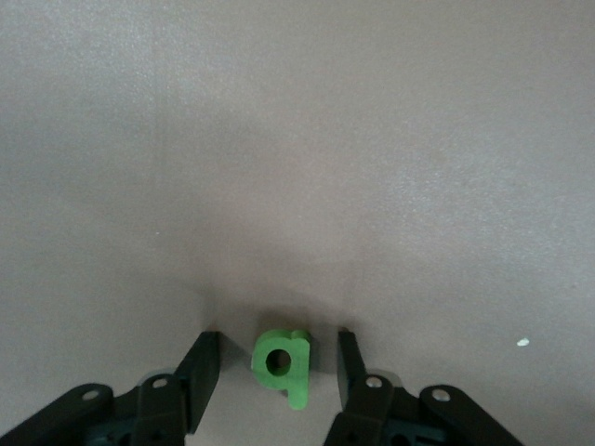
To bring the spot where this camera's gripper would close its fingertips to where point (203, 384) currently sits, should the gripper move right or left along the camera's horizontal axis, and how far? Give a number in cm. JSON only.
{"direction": "left", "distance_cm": 2.6}

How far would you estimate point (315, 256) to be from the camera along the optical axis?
0.484ft

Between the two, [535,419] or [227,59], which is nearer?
[227,59]

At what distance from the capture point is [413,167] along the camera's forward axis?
0.143 metres

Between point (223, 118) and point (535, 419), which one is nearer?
point (223, 118)

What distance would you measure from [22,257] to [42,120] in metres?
0.056

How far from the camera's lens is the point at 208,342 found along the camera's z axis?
0.145 m

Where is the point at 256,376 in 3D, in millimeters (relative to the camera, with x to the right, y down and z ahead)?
(-18, 61, 145)

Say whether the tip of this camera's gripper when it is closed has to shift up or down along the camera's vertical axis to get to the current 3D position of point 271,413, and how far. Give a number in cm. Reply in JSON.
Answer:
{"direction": "down", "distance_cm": 2.0}

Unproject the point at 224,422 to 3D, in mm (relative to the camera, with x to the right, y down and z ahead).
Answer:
(-34, 86, 158)

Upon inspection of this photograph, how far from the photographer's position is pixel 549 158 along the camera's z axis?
14.3 centimetres

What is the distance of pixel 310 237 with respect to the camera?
0.480 feet

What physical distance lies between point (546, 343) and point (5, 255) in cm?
23.1

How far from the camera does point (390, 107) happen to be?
0.139 meters

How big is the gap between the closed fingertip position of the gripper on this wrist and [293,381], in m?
0.021

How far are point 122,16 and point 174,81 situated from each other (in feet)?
0.097

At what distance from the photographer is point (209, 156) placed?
0.463 feet

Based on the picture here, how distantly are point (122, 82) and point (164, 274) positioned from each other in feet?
0.252

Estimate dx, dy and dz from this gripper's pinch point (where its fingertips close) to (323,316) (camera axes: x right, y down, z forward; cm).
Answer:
(2.0, -2.5, -1.3)

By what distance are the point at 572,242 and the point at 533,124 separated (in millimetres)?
51

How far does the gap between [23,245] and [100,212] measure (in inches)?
1.40

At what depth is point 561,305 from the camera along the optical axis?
15.2 centimetres

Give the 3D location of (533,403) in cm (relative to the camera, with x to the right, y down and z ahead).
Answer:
(10.3, 7.8, 15.8)

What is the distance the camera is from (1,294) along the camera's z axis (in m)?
0.149
